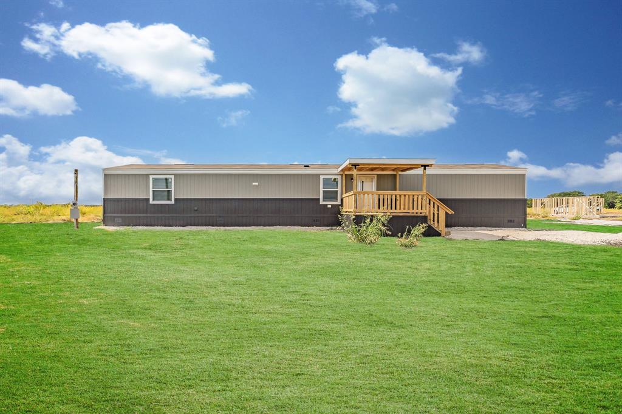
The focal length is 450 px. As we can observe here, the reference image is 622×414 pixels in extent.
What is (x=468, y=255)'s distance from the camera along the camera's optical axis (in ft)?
36.9

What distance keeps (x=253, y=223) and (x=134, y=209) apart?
5.41 m

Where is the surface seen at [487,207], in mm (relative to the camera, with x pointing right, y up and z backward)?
(8061, -42, -20484)

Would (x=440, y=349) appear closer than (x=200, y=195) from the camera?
Yes

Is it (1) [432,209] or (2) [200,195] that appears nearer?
(1) [432,209]

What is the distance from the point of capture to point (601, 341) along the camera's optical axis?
5406mm

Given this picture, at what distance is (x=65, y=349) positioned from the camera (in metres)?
5.00

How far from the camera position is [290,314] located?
6.23 metres

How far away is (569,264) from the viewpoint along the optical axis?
33.1 feet

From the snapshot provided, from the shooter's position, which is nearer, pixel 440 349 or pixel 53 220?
pixel 440 349

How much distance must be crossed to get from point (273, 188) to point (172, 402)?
54.1ft

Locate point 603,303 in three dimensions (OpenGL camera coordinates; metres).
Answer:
(4.58, -1.52, -7.03)

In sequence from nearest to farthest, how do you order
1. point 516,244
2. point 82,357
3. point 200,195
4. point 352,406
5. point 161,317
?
point 352,406 < point 82,357 < point 161,317 < point 516,244 < point 200,195

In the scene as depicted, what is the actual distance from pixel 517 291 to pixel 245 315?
4.72 metres

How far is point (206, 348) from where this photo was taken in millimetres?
4980

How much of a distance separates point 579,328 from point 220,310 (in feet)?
15.8

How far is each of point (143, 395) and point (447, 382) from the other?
2.79 metres

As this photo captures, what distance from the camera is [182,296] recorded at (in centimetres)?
721

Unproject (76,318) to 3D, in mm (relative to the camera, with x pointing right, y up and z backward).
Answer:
(-3184, -1512, -6082)

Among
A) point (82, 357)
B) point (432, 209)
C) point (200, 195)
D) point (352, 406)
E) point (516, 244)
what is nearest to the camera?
point (352, 406)

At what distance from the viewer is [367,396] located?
12.9 ft

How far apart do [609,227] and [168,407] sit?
22092mm

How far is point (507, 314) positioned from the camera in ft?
21.1
